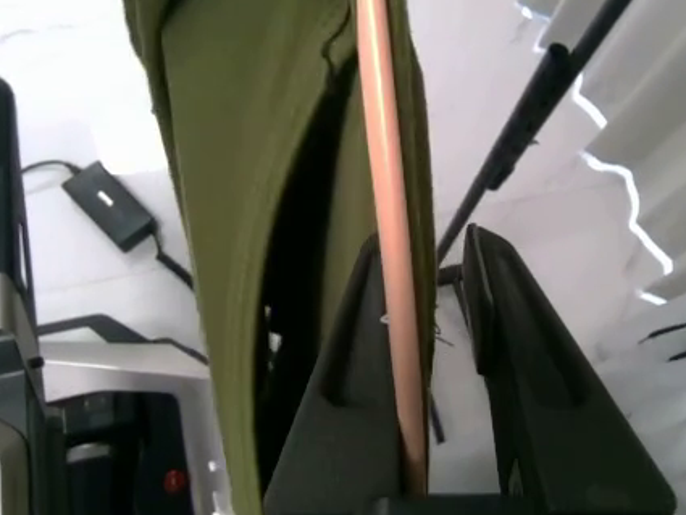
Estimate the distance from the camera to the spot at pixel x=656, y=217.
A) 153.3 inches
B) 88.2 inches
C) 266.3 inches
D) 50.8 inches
D)
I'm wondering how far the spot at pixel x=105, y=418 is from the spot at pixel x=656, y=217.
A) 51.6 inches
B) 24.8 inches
A)
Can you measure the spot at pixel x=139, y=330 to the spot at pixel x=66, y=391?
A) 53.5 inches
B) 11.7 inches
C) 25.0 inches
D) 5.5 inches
B)
